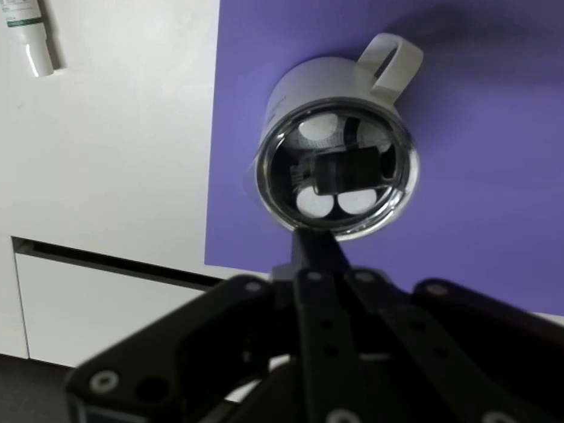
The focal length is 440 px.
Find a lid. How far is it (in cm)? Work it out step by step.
Position in the image: (284, 164)
Edges: (258, 151), (416, 182)
Span in pixels = √((416 - 258)² + (182 - 151)²) = 161 px
True span ≈ 8.4 cm
Depth = focal length × true span / span in pixels = 440 × 8.4 / 161 = 23.0 cm
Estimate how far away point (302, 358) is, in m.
0.088
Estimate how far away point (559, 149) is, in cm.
30.9
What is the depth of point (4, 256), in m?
0.431
